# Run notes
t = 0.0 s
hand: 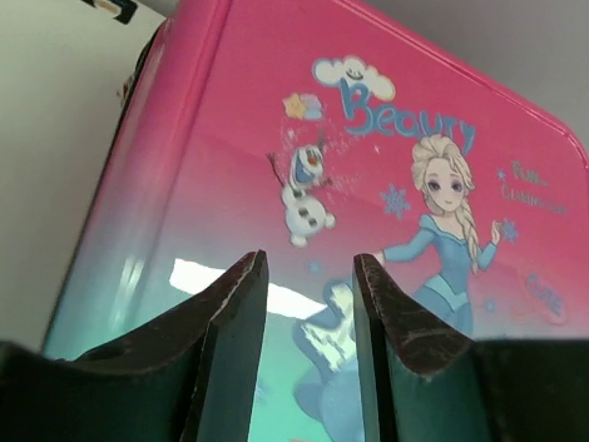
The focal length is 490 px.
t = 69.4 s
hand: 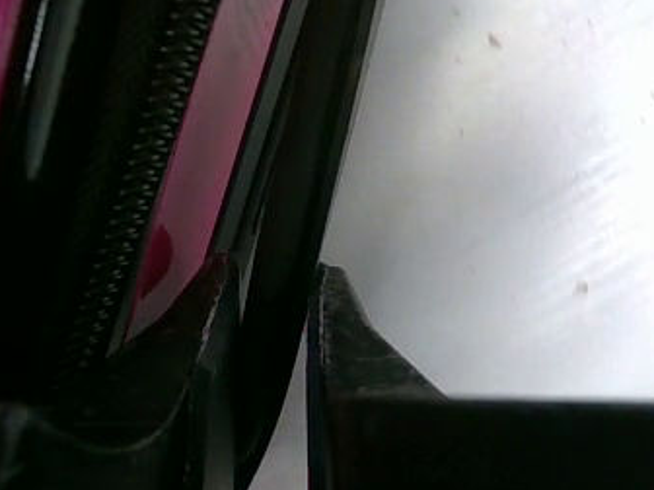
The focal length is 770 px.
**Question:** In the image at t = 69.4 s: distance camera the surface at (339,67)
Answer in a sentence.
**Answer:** In camera coordinates, the surface at (339,67) has a depth of 138 mm.

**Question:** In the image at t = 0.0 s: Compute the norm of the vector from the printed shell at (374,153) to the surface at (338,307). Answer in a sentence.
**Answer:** The estimated distance from the surface at (338,307) to the printed shell at (374,153) is 100 mm.

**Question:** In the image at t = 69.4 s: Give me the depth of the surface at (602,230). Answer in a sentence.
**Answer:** The surface at (602,230) appears at a camera distance of 190 mm.

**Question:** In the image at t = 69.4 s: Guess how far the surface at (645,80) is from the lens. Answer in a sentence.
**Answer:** From where the picture was taken, the surface at (645,80) is about 179 mm away.

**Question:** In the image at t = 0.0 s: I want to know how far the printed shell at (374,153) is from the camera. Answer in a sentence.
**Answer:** The image puts the printed shell at (374,153) at a depth of 308 mm.

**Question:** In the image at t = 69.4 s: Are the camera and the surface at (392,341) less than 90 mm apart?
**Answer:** Nope.

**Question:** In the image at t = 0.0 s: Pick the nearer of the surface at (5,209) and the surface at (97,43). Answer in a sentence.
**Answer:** Weighing the surface at (5,209) against the surface at (97,43) for camera distance, the nearer is the surface at (5,209).

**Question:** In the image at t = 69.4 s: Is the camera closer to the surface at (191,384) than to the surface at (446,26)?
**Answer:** Yep.

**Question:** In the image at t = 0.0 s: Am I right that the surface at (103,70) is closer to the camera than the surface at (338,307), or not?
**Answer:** Nope.

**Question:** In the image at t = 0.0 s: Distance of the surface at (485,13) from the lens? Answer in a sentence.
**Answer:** The range from the camera to the surface at (485,13) is 448 mm.

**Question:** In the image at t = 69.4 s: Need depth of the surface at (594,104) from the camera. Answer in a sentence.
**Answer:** Along the camera's viewing axis, the surface at (594,104) is 183 mm out.

